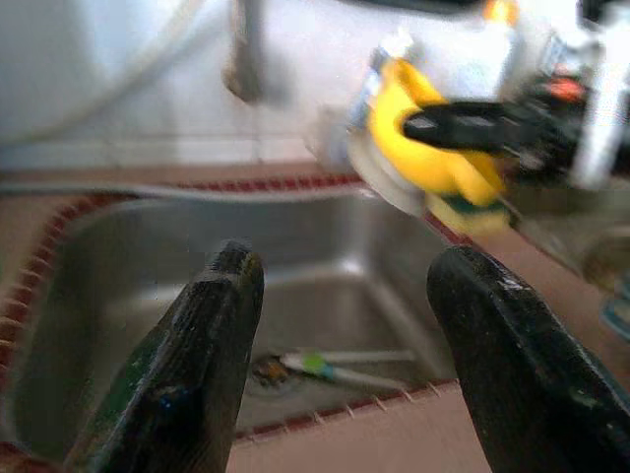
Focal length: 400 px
Prompt: From this vantage point, how far off is the green-and-white brush-like utensil seen at (330,368)?
Response: 46.1cm

Prompt: How far is the spot at pixel (94,347) from where the picture was taken?
Response: 40.6cm

Prompt: how far away is the bowl seen at (423,148) from the camera in this shot
Response: 26.9cm

Prompt: The spot at pixel (94,255) nearer to the lens than the spot at pixel (18,367)?
Response: No

Prompt: The spot at pixel (476,346) is how far from the camera?
Response: 7.8cm

